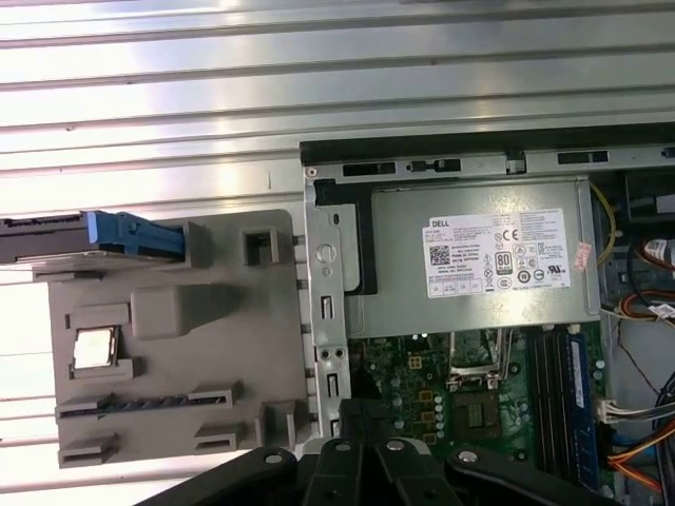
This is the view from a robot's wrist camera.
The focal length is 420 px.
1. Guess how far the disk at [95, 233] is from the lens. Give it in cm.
20.9
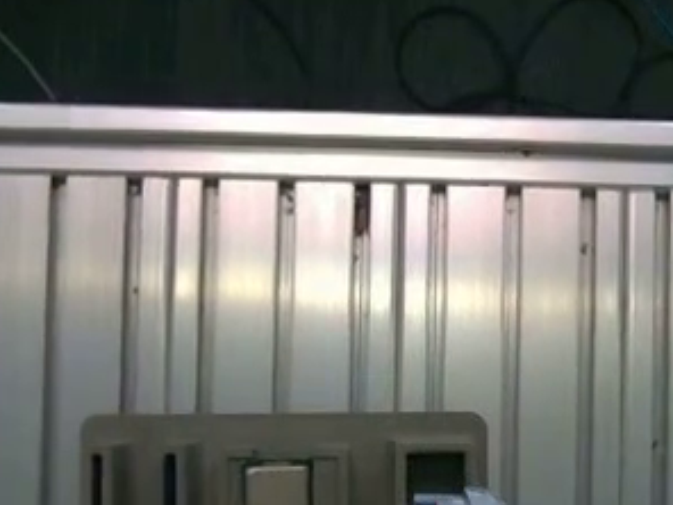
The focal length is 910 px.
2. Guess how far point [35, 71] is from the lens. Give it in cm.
141.8
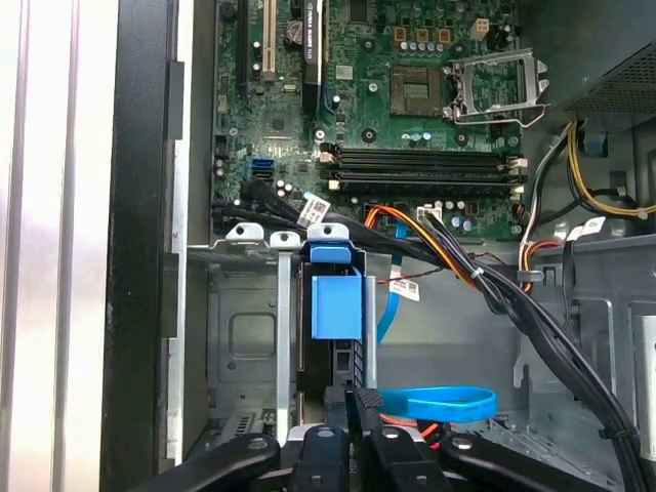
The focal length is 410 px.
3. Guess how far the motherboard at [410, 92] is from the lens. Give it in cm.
32.4
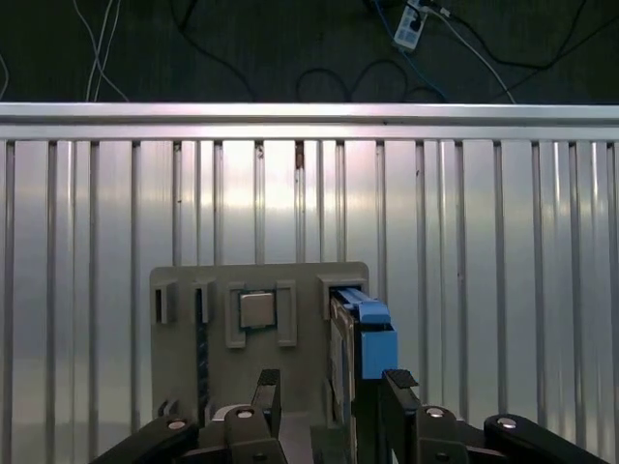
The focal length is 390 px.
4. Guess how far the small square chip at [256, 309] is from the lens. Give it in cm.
35.3
